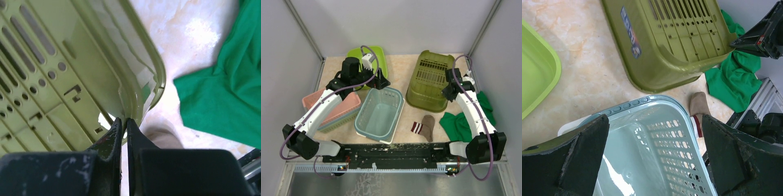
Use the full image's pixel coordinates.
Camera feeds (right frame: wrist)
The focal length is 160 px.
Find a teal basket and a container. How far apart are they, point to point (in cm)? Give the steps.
Teal basket: pixel (640, 101), depth ≈ 24.5 cm
Container: pixel (672, 41), depth ≈ 34.0 cm
Offset in the image plane ≈ 14.1 cm
Depth offset = 34.0 - 24.5 = 9.5 cm
Straight-line distance = √(offset in the image plane² + depth offset²) = √(14.1² + 9.5²) = 17.0 cm
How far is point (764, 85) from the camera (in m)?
0.69
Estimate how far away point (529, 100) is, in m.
0.33
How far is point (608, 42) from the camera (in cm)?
43.5
